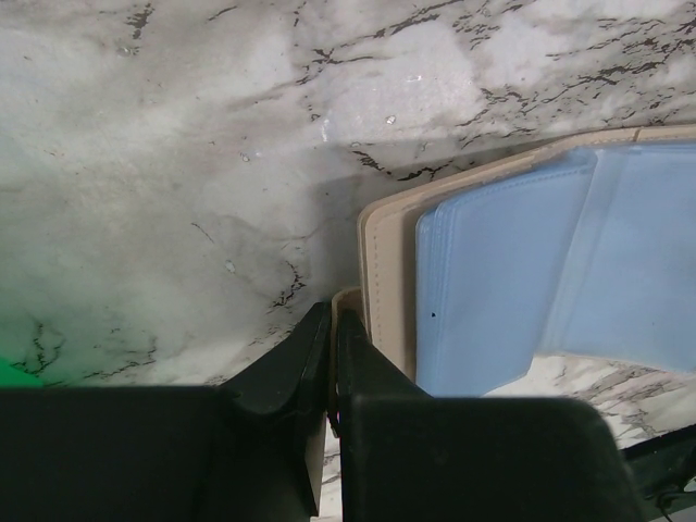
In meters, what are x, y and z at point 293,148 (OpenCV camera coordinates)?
(-0.016, -0.032, 0.116)

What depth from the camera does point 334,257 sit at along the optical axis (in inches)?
5.48

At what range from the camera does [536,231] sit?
5.38 inches

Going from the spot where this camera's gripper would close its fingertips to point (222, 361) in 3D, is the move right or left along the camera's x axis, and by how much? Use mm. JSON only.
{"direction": "left", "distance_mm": 40}

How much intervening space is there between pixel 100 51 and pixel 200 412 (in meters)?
0.095

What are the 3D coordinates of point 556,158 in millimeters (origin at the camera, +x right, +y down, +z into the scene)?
(64, -34, 133)

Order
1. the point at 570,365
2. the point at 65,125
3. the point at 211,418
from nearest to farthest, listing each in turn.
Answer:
the point at 211,418, the point at 65,125, the point at 570,365

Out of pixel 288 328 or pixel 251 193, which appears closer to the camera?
pixel 251 193

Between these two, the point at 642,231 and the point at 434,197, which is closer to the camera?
the point at 434,197

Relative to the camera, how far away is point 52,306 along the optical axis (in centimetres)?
12.5

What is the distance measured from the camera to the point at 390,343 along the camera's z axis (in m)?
0.146

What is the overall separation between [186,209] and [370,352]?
65mm

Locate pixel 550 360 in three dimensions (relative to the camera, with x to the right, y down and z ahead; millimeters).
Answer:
(96, 45, 203)

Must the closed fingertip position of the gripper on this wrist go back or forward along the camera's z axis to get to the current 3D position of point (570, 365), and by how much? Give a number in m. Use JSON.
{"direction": "forward", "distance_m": 0.061}

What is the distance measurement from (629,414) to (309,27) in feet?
0.917

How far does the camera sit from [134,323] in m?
0.135

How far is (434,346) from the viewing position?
0.143 meters

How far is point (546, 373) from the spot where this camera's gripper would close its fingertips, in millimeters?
123

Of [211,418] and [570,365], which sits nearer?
[211,418]

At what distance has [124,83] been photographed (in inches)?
3.84

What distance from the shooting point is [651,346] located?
17.4 cm

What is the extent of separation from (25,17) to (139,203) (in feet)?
0.147

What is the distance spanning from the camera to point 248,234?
127mm

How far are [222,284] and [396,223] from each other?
5.8 cm

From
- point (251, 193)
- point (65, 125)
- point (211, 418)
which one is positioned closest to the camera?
point (211, 418)

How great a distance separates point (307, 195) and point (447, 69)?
0.169 feet

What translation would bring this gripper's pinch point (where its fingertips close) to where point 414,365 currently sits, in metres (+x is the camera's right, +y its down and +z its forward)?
(0.030, 0.018, 0.006)
